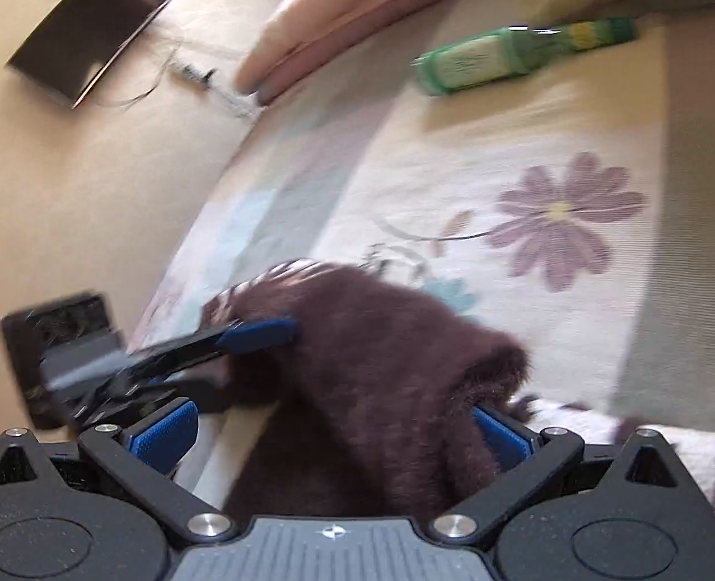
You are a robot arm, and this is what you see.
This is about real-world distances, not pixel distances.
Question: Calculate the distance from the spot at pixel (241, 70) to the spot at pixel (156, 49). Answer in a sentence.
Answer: The distance is about 31.8 inches.

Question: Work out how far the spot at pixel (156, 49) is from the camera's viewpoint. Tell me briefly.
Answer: Approximately 58.8 inches.

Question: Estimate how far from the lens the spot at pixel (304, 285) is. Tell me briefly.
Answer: 11.6 inches from the camera.

